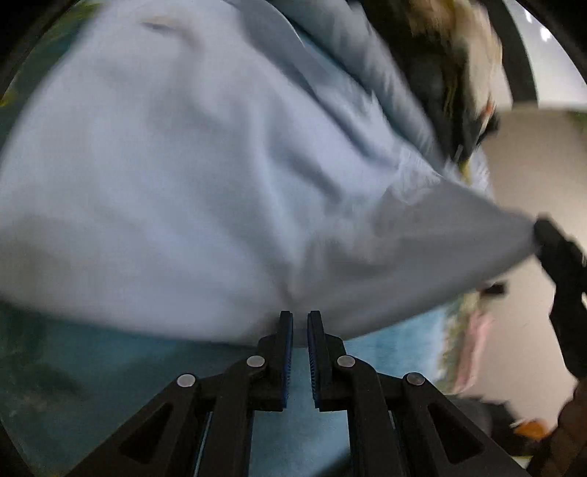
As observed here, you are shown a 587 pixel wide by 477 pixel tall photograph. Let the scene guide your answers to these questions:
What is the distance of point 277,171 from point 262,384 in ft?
0.372

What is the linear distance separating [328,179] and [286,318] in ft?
0.325

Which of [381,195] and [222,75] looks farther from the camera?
[381,195]

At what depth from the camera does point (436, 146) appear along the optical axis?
0.276 meters

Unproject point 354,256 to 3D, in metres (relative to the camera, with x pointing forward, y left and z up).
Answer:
(0.158, -0.041, 0.001)

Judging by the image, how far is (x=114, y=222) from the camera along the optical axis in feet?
0.244

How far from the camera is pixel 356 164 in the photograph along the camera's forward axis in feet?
0.563

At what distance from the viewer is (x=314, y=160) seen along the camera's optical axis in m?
0.142

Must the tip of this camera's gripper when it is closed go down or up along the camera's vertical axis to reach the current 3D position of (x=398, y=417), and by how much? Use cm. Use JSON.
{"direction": "down", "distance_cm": 2.1}

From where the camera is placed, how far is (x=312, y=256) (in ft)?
0.490

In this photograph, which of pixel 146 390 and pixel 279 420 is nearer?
pixel 146 390

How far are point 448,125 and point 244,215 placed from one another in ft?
1.103

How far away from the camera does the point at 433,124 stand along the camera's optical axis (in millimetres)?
253

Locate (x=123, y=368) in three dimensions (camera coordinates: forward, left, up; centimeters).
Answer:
(7.5, 8.3, -5.3)

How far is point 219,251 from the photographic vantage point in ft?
0.362

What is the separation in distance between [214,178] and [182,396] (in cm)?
9.8

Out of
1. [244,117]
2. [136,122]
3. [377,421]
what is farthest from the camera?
[244,117]

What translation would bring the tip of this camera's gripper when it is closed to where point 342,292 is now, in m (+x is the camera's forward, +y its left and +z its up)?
(0.014, -0.031, 0.011)

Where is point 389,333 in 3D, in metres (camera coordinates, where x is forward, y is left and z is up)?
(0.229, -0.104, -0.086)

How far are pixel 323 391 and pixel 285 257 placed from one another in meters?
0.084

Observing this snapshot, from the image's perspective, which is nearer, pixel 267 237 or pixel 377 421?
pixel 377 421

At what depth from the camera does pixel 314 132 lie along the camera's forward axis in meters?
0.139

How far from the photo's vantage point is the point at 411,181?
0.221m

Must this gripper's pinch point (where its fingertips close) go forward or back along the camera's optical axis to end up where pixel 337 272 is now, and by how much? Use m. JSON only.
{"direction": "forward", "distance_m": 0.023}

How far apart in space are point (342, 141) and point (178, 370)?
191 mm

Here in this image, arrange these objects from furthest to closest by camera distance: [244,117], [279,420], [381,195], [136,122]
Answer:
[381,195] → [279,420] → [244,117] → [136,122]

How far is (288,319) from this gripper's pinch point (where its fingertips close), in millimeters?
18
